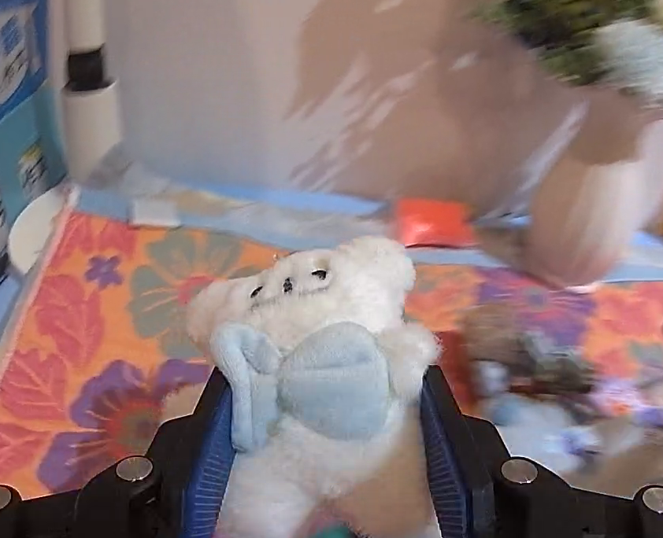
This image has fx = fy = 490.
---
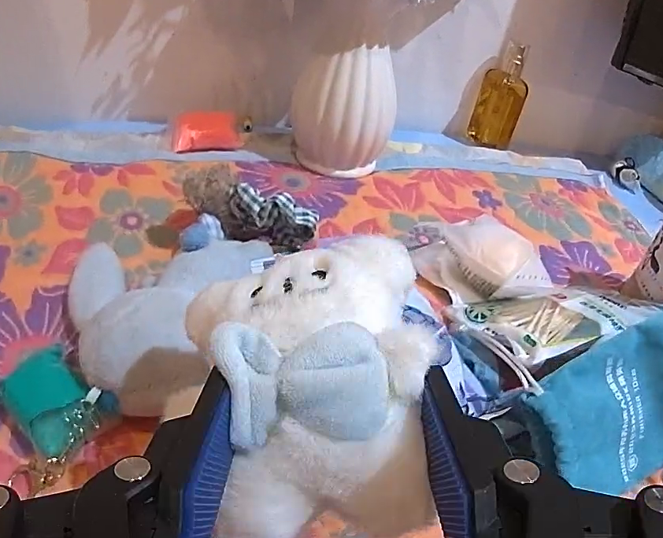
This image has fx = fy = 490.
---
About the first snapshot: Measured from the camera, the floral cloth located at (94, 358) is 26.0 centimetres away.
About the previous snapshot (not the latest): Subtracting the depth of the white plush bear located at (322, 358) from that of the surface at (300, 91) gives 28.6 centimetres.
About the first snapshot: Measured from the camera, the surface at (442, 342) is 31.2 centimetres away.
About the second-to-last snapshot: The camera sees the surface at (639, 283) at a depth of 38.3 centimetres.
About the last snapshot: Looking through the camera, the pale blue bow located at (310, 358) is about 10.6 centimetres away.
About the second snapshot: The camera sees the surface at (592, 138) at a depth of 62.5 centimetres.
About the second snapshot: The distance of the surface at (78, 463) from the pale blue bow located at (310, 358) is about 15.9 centimetres.
